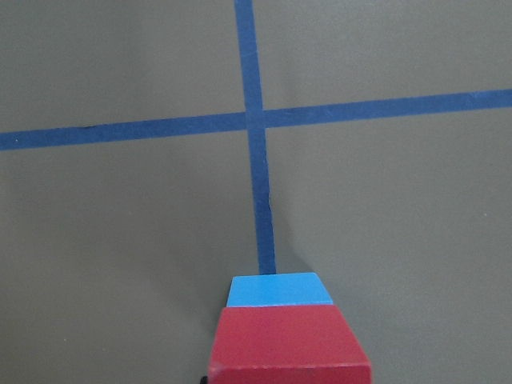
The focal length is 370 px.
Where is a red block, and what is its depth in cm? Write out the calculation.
Position in the image: (290, 348)
Edge pixels: (214, 344), (358, 344)
Apparent span = 358 - 214 = 144 px
Real span ≈ 5.1 cm
Depth = focal length × real span / apparent span = 370 × 5.1 / 144 = 13.1 cm
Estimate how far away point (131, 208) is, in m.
0.214
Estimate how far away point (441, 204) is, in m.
0.213
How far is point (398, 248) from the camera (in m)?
0.214
